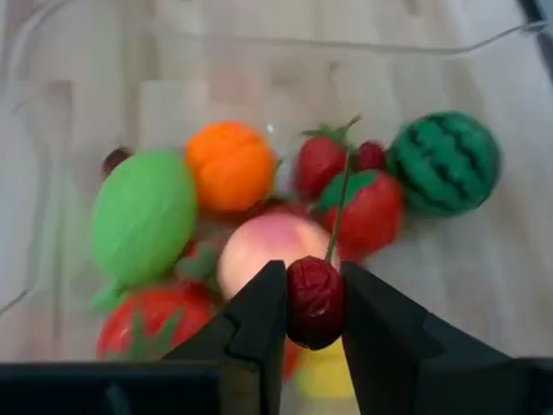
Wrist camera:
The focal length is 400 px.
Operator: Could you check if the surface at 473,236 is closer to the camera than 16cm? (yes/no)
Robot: no
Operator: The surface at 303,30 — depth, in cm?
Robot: The camera is 30.4cm from the surface at 303,30.
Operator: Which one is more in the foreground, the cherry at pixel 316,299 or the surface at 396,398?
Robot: The surface at 396,398 is nearer the lens.
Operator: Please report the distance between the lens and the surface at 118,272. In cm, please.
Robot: 18.2cm from the camera.
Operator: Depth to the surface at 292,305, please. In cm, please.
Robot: Depth: 9.1cm.
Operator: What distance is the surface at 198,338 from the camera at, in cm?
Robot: The surface at 198,338 sits about 6.5cm away.
